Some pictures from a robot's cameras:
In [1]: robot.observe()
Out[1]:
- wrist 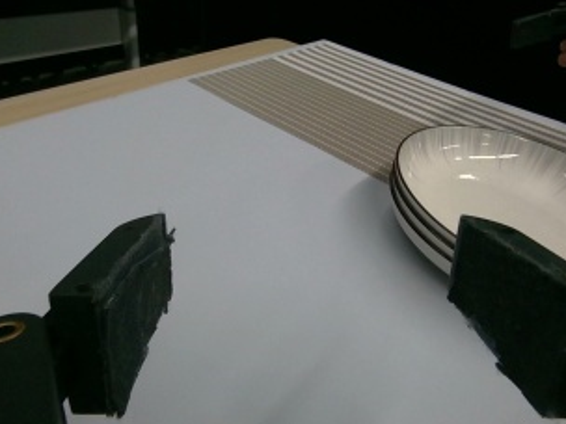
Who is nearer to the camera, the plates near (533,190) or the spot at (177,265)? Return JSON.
{"value": "spot at (177,265)"}

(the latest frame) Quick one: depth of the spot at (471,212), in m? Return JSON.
{"value_m": 0.317}

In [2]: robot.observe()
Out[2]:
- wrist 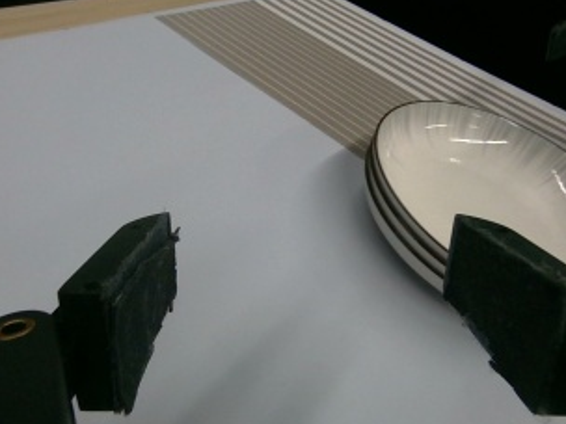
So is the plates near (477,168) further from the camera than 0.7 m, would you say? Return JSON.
{"value": false}

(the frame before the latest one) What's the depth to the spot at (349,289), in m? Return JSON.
{"value_m": 0.255}

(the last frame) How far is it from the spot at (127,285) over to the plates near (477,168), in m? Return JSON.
{"value_m": 0.315}

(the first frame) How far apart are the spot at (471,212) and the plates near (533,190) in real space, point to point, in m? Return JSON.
{"value_m": 0.066}

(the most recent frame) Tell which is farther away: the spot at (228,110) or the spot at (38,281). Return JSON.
{"value": "spot at (228,110)"}

